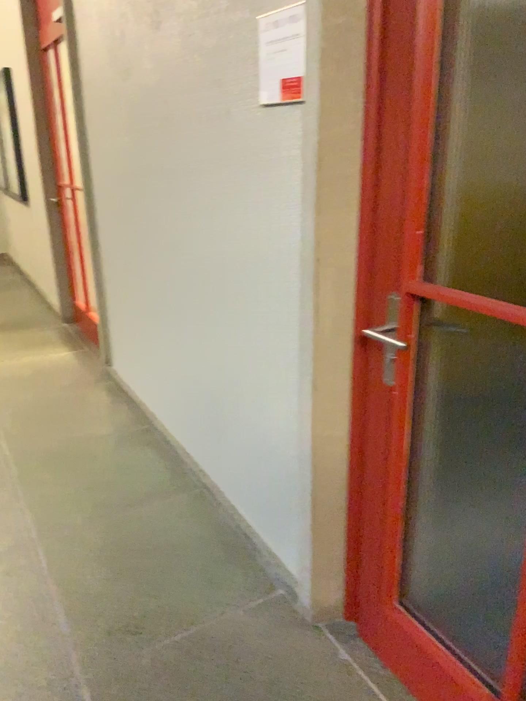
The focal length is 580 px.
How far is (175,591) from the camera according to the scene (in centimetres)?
192

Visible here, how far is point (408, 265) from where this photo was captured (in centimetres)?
129

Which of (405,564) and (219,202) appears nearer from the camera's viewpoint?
(405,564)

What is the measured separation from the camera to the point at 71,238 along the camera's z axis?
443 cm

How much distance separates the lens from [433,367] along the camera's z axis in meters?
1.49

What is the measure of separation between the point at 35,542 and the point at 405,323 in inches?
64.1

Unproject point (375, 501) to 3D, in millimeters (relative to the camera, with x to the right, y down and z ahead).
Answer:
(297, 415, 1523)

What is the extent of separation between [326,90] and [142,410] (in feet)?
7.28

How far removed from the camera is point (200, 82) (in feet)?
6.25

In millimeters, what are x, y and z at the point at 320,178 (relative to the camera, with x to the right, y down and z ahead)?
(140, -393, 1386)

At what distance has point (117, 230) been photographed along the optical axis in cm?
306

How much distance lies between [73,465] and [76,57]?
2.23m

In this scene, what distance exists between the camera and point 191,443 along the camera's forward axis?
2.58 m

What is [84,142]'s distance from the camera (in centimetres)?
334

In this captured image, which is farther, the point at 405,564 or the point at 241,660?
the point at 241,660

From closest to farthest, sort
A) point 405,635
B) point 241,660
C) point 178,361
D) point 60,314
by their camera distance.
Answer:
point 405,635 → point 241,660 → point 178,361 → point 60,314

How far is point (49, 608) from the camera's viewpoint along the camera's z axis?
186cm

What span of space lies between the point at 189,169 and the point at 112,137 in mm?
970

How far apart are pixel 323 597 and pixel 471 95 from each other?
6.29 feet

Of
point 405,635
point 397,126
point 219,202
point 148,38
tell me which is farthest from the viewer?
point 148,38

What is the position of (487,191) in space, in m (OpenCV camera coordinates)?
(0.91, -0.61, 2.36)

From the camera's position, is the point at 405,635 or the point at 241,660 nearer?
the point at 405,635

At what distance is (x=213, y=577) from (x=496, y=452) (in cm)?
110
